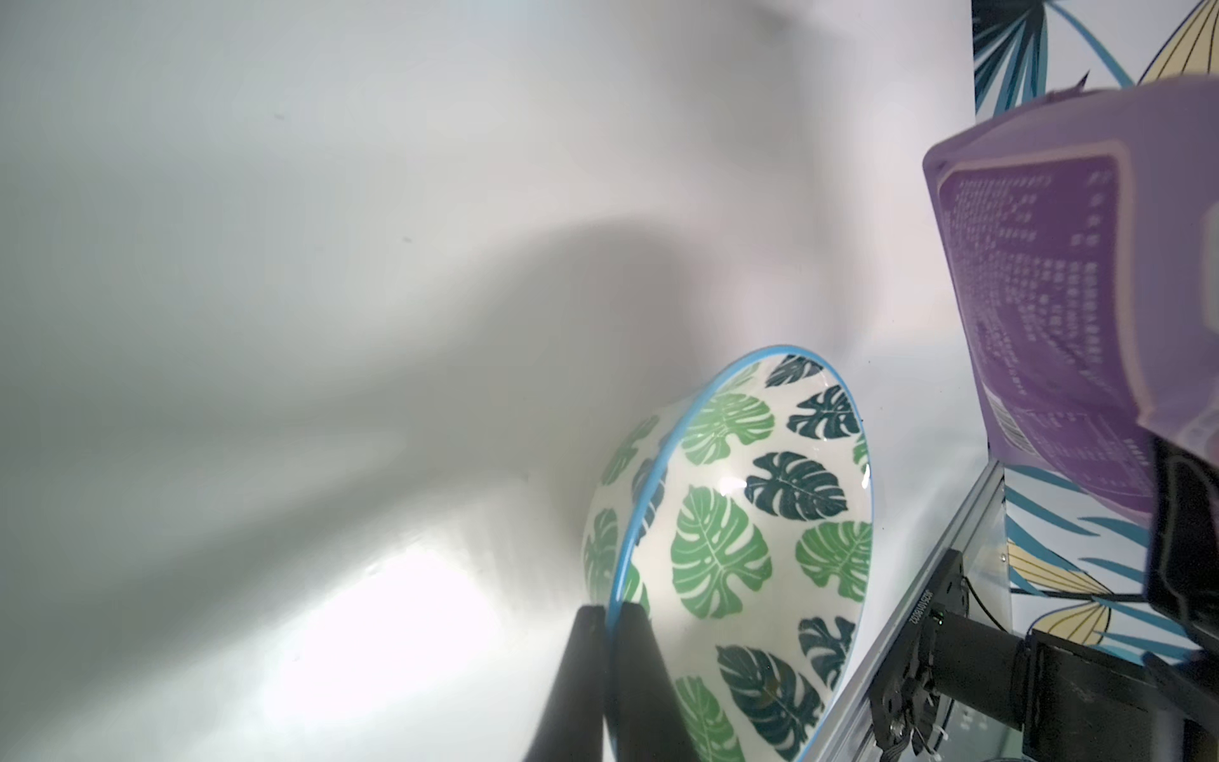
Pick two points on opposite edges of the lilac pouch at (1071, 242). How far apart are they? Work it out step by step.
True size ≈ 14.8 cm
Endpoints: (1071, 91), (1071, 480)
Size in the image = 480 − 91 = 389 px
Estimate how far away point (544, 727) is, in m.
0.06
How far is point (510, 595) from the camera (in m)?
0.14
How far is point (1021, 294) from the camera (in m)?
0.16
